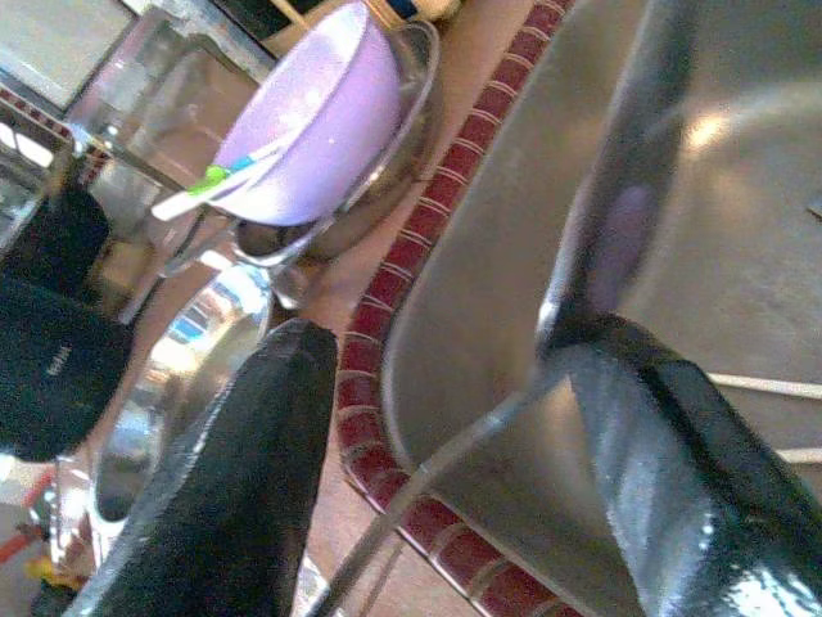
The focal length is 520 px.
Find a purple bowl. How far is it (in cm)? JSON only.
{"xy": [332, 93], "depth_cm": 24.2}
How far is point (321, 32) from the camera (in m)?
0.324
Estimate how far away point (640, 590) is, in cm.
7.0
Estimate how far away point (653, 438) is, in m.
0.069
